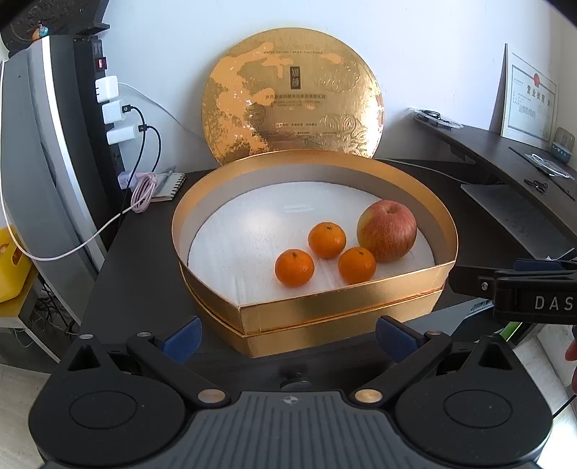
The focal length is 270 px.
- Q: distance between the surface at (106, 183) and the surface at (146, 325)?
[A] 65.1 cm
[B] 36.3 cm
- B
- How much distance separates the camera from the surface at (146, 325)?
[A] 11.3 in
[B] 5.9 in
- A
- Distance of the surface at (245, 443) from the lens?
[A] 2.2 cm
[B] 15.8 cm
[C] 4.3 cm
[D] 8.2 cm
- C
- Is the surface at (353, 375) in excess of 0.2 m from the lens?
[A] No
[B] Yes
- B
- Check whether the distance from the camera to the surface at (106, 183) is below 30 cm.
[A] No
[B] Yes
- A
